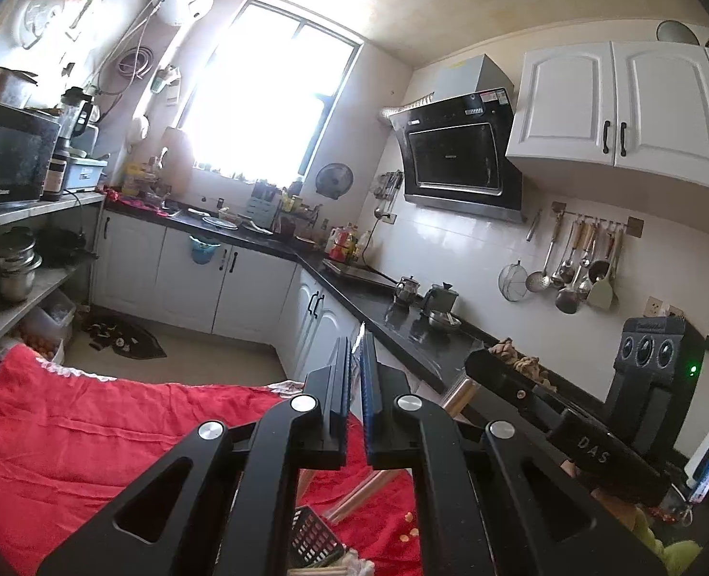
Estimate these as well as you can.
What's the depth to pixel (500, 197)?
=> 1.159 metres
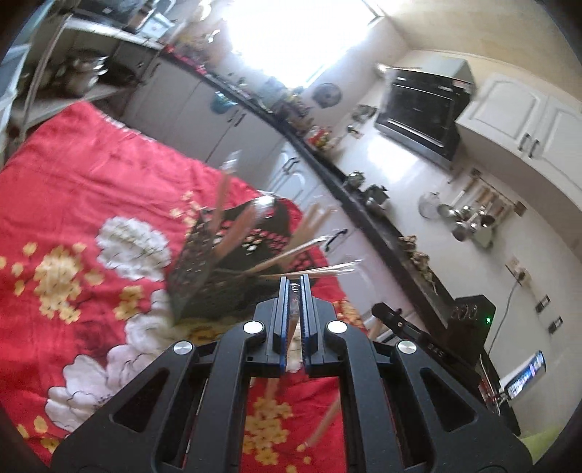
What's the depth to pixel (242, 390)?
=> 0.055 metres
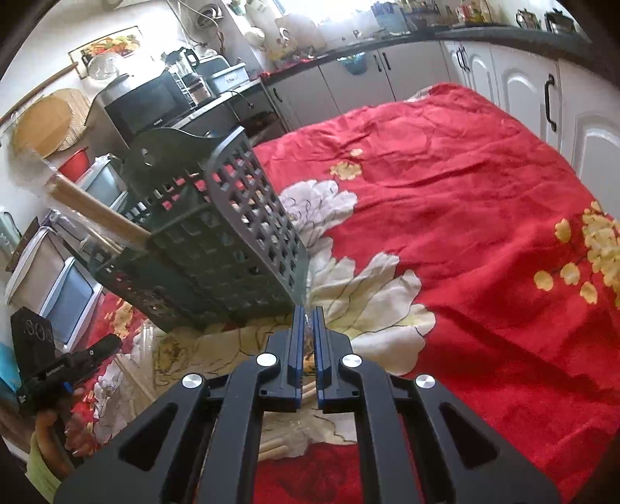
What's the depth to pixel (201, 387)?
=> 0.061 metres
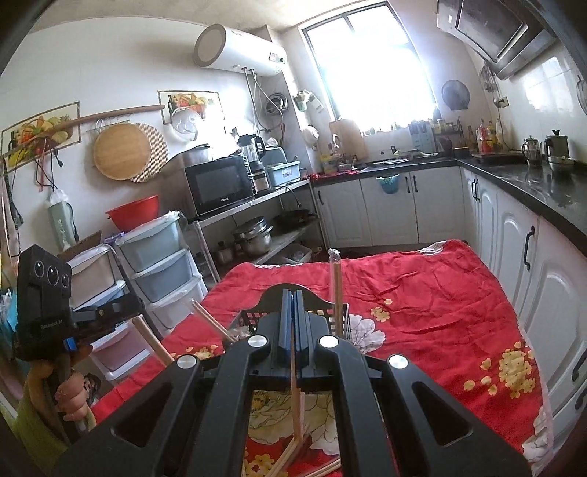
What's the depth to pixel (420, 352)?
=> 0.280 metres
